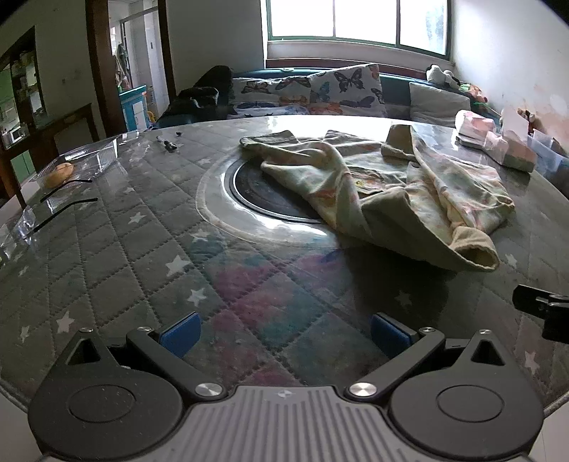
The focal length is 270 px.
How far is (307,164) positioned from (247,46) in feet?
6.55

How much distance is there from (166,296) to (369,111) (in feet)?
6.50

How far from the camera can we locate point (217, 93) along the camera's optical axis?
4.483 ft

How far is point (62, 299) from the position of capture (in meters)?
0.19

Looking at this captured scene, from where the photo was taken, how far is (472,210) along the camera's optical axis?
10.13 inches

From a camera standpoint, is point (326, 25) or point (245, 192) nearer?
point (245, 192)

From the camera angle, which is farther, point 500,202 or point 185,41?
point 185,41

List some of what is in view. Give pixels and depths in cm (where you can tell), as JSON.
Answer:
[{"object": "dark central disc", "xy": [263, 195], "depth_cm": 31.3}, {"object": "crumpled pale floral garment", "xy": [391, 192], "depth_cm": 16.5}, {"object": "clear plastic tray", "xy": [78, 164]}, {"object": "quilted star-pattern cover", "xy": [117, 256], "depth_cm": 23.7}]

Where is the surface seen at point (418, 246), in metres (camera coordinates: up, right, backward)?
(0.002, 0.092, -0.168)

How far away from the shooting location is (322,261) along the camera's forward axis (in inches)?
8.82

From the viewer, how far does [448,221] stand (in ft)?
0.79

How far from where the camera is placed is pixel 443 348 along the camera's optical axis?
0.08 metres

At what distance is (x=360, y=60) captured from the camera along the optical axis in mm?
2121

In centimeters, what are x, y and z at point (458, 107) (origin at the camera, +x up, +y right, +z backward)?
(118.0, 142.1, -160.3)

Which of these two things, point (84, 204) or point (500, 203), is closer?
point (500, 203)

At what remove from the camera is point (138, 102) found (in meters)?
2.74

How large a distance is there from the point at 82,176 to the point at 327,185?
50.8 centimetres

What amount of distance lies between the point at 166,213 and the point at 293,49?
2667mm
